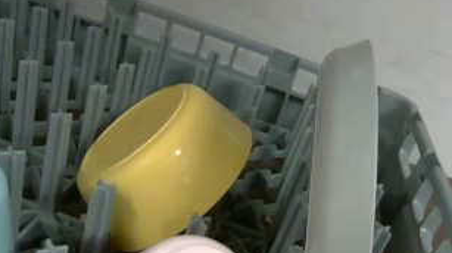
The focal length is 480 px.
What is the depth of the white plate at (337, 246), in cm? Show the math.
Physical size ≈ 2.4 cm
Opposite edges: (308, 220), (373, 225)
Apparent size = sqrt((373 - 308)^2 + (225 - 220)^2) = 65 px
Depth = focal length * physical size / apparent size = 480 * 2.4 / 65 = 17.7 cm
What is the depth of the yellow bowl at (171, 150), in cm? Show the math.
Physical size ≈ 9.3 cm
Opposite edges: (113, 213), (221, 105)
Apparent size = sqrt((221 - 113)^2 + (213 - 105)^2) = 153 px
Depth = focal length * physical size / apparent size = 480 * 9.3 / 153 = 29.2 cm
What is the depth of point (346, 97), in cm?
19.0
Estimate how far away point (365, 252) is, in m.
0.169
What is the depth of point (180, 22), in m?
0.514
